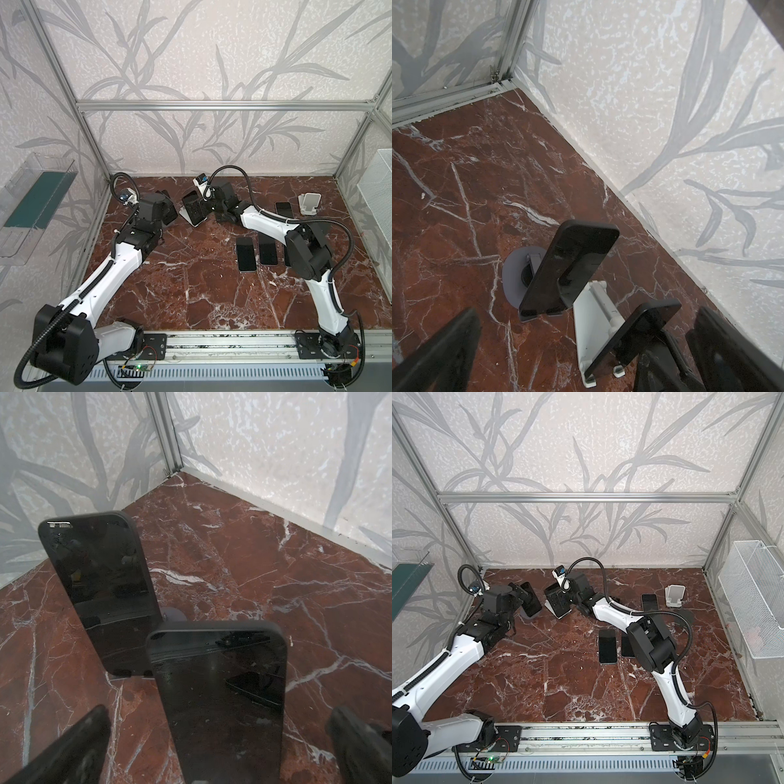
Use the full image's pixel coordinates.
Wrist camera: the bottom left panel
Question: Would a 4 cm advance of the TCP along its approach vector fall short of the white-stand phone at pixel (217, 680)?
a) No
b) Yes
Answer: a

